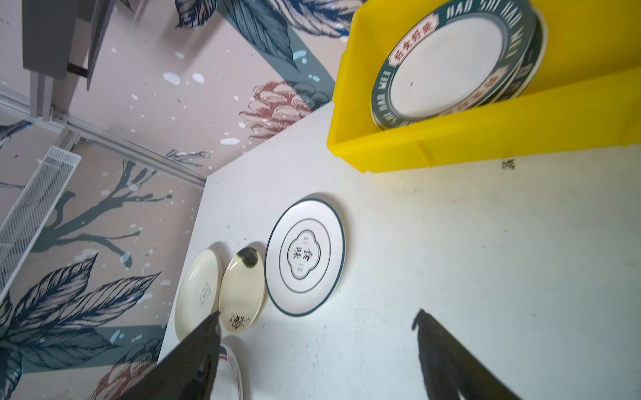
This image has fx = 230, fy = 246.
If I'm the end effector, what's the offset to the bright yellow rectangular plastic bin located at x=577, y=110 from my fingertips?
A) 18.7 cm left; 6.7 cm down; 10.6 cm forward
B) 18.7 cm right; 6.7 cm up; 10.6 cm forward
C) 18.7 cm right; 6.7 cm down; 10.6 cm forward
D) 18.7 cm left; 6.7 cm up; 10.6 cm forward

B

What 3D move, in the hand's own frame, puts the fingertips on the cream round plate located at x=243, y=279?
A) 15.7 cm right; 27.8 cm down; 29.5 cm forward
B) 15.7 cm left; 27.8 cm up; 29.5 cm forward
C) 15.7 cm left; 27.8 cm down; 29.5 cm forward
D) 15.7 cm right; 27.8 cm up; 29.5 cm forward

C

